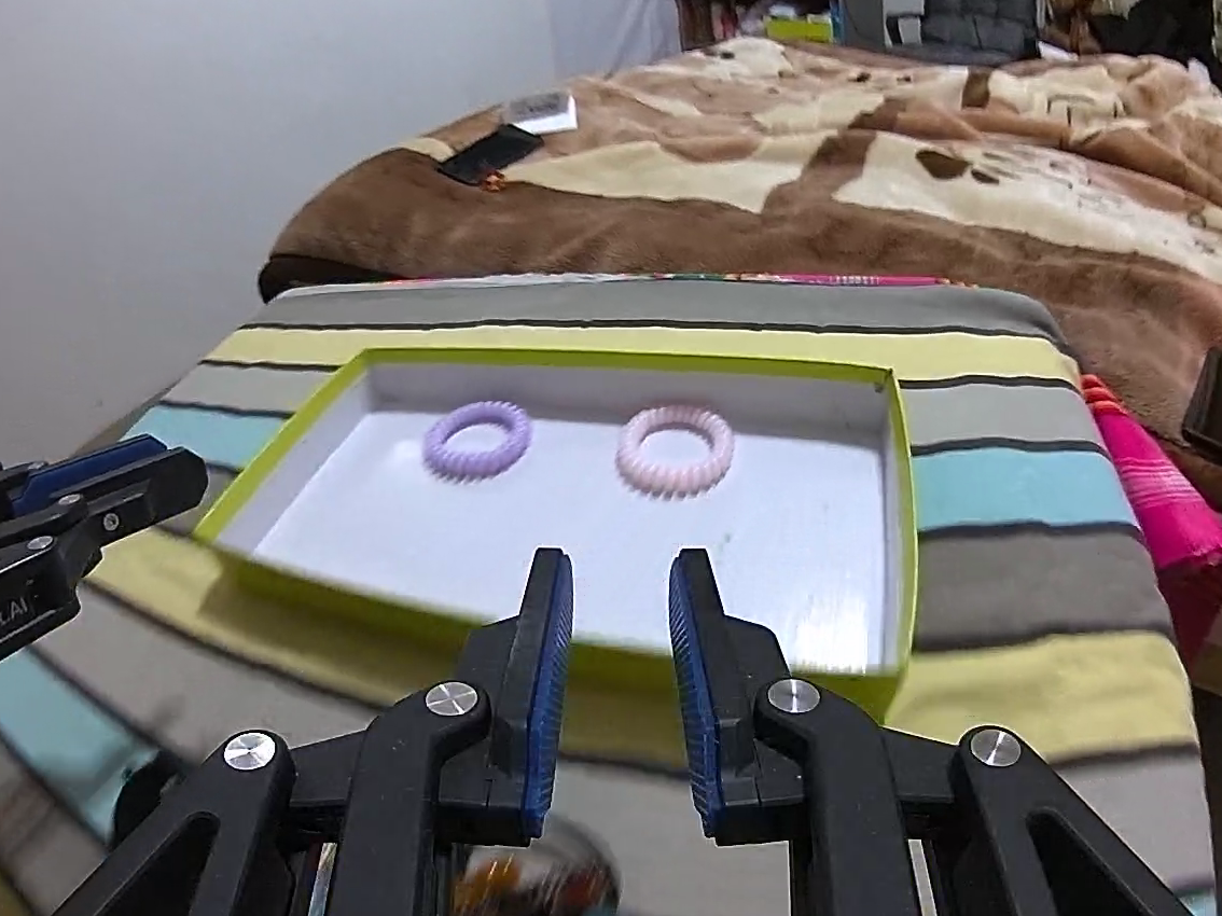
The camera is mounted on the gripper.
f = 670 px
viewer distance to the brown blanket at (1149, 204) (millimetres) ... 610
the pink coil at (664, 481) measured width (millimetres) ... 50
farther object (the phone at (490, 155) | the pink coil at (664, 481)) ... phone
